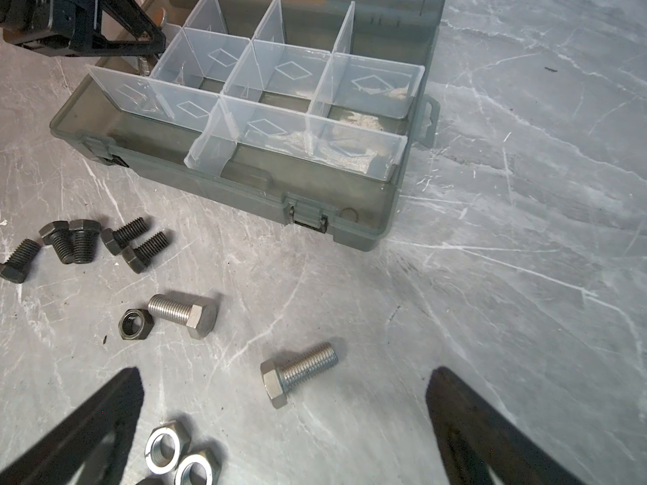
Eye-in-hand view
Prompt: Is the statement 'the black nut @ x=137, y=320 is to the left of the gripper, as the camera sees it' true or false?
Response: true

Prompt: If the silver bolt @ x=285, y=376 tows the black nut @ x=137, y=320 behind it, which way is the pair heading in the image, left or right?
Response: right

